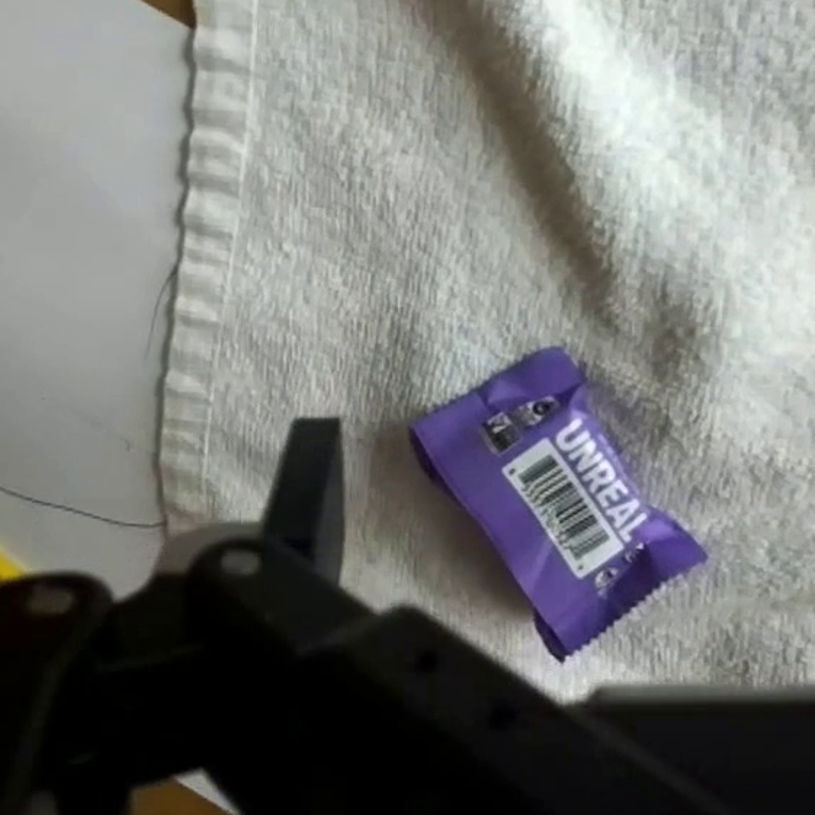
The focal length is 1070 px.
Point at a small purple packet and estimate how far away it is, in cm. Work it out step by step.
Location: (515, 448)
Endpoints: (480, 386), (631, 607)
Size in pixels = √((631 − 480)² + (607 − 386)²) = 268 px
Actual size ≈ 6.6 cm
Depth = focal length × actual size / size in pixels = 1070 × 6.6 / 268 = 26.4 cm
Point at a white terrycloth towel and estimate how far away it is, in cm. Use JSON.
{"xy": [798, 96], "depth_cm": 23.3}
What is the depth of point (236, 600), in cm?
10.8
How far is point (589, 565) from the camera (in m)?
0.262
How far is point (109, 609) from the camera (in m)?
0.108
